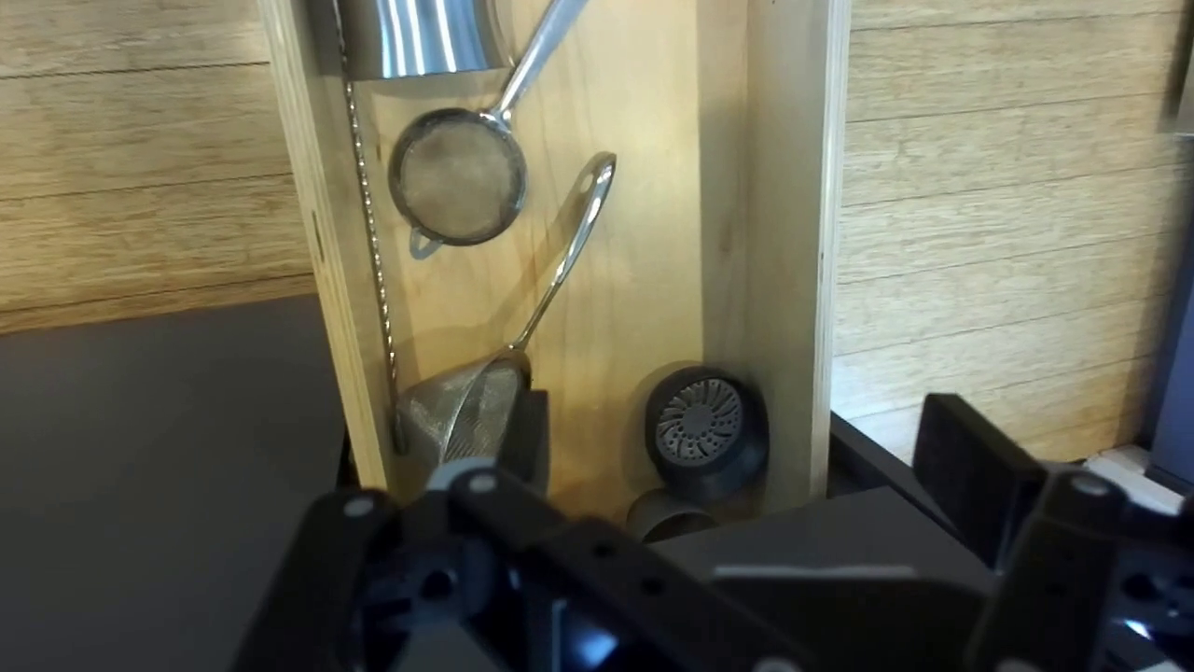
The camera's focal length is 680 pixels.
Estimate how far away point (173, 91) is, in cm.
94.0
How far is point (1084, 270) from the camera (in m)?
1.250
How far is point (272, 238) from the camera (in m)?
1.027
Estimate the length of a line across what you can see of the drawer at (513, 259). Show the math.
Actual span ≈ 26.6 cm
Edges: (313, 259), (833, 259)
Span in pixels = 833 - 313 = 520 px
